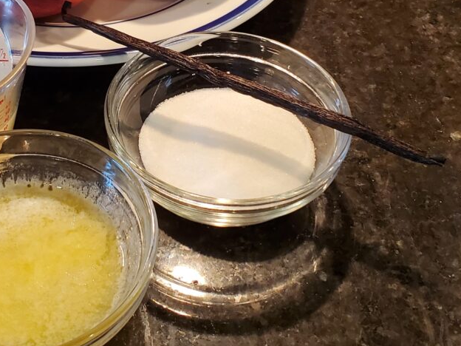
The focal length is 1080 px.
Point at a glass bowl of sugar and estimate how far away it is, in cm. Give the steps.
Position in the image: (227, 129)
Edge pixels: (104, 111), (347, 150)
Apparent size = sqrt((347 - 104)^2 + (150 - 111)^2) = 246 px
Actual size ≈ 9.6 cm
Distance = focal length * actual size / apparent size = 1080 * 9.6 / 246 = 42.1 cm
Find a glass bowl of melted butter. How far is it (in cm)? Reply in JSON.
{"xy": [12, 253], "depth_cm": 37.4}
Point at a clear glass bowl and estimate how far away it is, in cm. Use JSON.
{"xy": [8, 168], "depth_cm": 40.1}
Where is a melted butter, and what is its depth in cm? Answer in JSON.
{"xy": [15, 270], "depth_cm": 36.9}
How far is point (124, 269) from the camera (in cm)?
37.0
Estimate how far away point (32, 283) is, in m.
0.366
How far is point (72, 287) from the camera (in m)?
0.365
